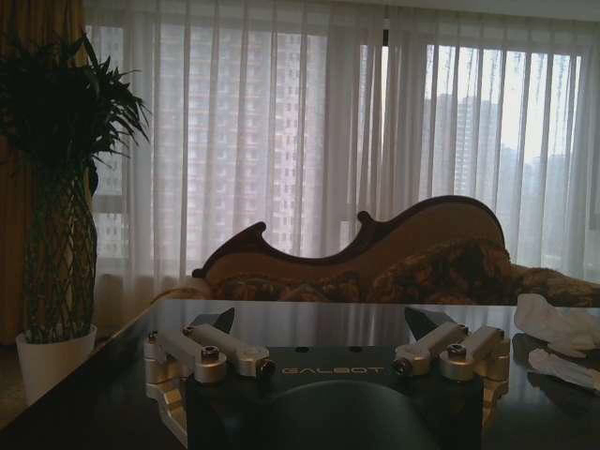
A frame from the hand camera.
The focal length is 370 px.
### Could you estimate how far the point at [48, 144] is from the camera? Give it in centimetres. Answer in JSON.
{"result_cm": 163.0}

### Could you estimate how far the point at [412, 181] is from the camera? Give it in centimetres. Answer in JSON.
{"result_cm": 261.5}

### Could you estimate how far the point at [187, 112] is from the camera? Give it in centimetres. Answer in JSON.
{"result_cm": 242.3}

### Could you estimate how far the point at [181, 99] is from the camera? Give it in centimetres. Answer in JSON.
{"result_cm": 242.0}

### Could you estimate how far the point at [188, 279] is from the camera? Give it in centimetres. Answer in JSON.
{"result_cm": 182.0}

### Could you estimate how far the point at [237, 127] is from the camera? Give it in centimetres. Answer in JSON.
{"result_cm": 245.8}

